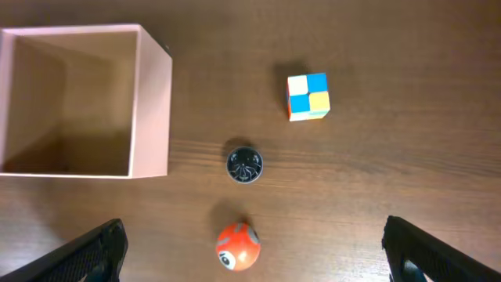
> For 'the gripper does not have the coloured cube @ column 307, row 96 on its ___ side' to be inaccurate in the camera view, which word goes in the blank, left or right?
right
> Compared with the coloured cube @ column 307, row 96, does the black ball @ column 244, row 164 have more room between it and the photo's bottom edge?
no
